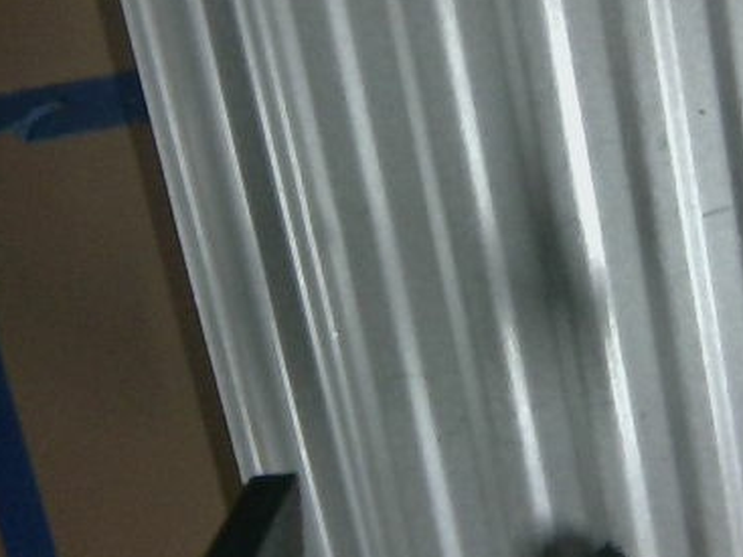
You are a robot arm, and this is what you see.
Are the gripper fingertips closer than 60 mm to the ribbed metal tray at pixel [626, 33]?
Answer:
No
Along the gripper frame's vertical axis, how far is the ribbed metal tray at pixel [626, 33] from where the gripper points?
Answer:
77 mm up
